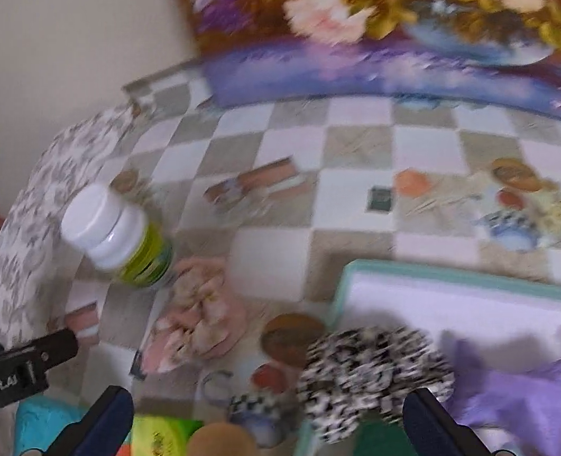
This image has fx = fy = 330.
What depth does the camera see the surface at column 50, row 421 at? 14.0 cm
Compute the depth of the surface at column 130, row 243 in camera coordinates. 22.5 cm
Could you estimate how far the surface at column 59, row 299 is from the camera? 31.2 cm
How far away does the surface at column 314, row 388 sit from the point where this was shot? 14.8 cm
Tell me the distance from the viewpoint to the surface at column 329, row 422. 14.1 cm
